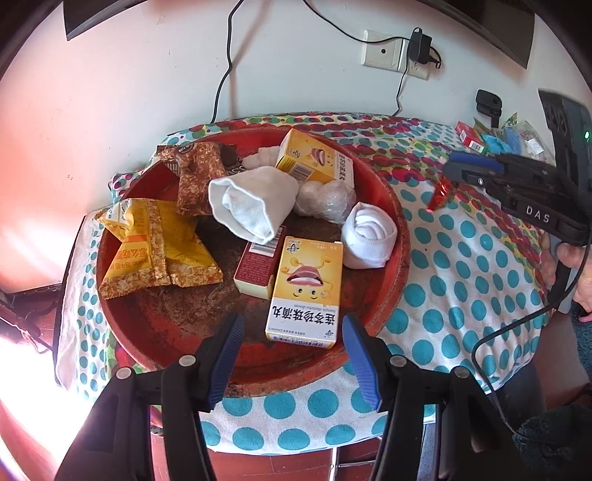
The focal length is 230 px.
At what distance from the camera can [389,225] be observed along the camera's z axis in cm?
18.8

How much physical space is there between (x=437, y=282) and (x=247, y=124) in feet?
1.30

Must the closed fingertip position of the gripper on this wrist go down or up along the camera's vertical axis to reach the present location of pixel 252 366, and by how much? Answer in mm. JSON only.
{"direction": "down", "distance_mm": 55}

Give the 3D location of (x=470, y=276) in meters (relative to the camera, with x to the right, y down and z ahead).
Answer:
(0.211, 0.025, 0.208)

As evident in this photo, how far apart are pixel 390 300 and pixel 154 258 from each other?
0.19 meters

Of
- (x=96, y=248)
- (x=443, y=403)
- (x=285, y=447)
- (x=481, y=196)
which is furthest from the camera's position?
(x=96, y=248)

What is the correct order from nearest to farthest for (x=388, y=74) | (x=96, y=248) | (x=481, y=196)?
(x=481, y=196), (x=388, y=74), (x=96, y=248)

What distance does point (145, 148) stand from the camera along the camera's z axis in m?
0.39

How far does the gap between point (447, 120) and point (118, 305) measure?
774 millimetres

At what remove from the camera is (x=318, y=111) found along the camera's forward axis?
0.41m

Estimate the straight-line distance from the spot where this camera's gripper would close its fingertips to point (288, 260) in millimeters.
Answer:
62

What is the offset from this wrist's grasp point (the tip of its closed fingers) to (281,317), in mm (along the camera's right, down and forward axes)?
(-7, 10, 27)

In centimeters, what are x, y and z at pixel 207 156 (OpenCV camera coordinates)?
(-8.8, -10.3, 20.9)

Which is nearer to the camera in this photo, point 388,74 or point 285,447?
point 285,447

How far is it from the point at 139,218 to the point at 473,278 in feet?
1.15

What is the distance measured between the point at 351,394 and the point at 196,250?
7.15 inches

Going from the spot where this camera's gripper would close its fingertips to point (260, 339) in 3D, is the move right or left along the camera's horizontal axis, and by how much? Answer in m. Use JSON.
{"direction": "left", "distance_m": 0.026}

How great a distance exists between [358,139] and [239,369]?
14.89 inches

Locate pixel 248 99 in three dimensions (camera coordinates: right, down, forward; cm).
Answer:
(-8.6, -30.7, 36.5)

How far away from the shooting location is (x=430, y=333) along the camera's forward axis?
0.18 metres

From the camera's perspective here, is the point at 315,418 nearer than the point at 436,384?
No

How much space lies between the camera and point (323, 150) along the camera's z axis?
0.782 ft

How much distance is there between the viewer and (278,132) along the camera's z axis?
11.41 inches

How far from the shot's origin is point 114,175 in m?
0.38

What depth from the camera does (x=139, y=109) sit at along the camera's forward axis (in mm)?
311

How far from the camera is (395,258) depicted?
18.8cm
